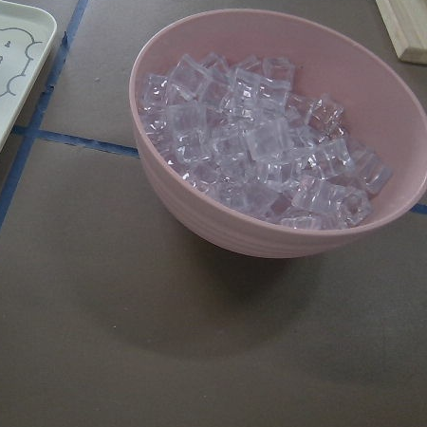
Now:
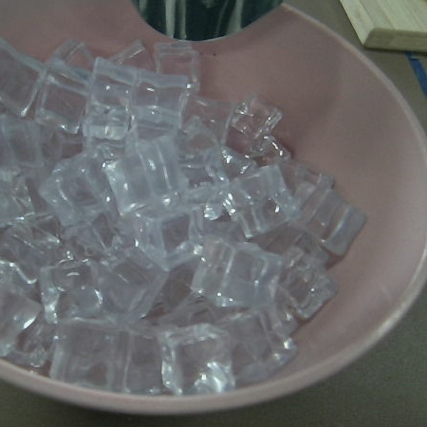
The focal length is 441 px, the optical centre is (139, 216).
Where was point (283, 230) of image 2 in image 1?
[341, 177]
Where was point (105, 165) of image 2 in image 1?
[245, 132]
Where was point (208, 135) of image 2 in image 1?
[301, 118]
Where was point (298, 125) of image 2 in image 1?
[354, 116]
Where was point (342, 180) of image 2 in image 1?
[380, 151]
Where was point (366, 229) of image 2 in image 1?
[392, 178]
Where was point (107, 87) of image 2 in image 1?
[241, 85]
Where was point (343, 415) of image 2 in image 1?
[368, 290]
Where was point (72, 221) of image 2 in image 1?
[222, 163]
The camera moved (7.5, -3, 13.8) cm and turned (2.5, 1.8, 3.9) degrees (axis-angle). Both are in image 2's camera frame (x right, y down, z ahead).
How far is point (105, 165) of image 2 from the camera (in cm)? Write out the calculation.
In image 1: (245, 132)
Lens distortion: small
Corrected for the turn = (245, 132) rotated by (-2.5, -1.8, -3.9) degrees = (225, 146)
Shift in x = 225 - 105 = 120 px
Pixels from centre = 225 - 139 = 86 px
Depth = (focal length × move right - pixels from centre × move ahead) / shift = (441 × 7.5 - 86 × 13.8) / 120 = (3307.5 - 1186.8) / 120 = 2120.7 / 120 = 17.7 cm
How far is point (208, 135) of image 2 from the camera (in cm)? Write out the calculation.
In image 1: (301, 118)
Lens distortion: small
Corrected for the turn = (301, 118) rotated by (-2.5, -1.8, -3.9) degrees = (278, 129)
Shift in x = 278 - 208 = 70 px
Pixels from centre = 278 - 139 = 139 px
Depth = (focal length × move right - pixels from centre × move ahead) / shift = (441 × 7.5 - 139 × 13.8) / 70 = (3307.5 - 1918.2) / 70 = 1389.3 / 70 = 19.8 cm
